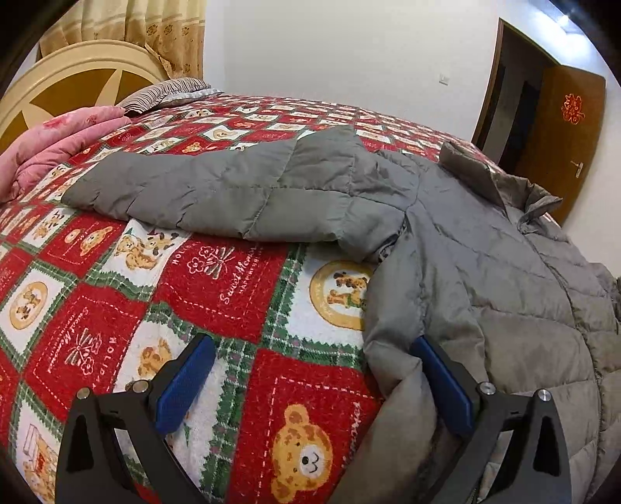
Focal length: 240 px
Q1. Which is closer to the camera if you compare the spot at (192, 280) and the spot at (414, 208)?
A1. the spot at (192, 280)

Q2. If I'm looking through this camera, how far away is the spot at (217, 236), in metres?
A2. 0.155m

Q3. When you look at this photo, can you tell me which of the two, the spot at (276, 459) or the spot at (347, 257), is positioned farther away from the camera that took it?
A3. the spot at (347, 257)

Q4. Distance from camera to the spot at (148, 213): does it exceed 0.099m?
A4. yes

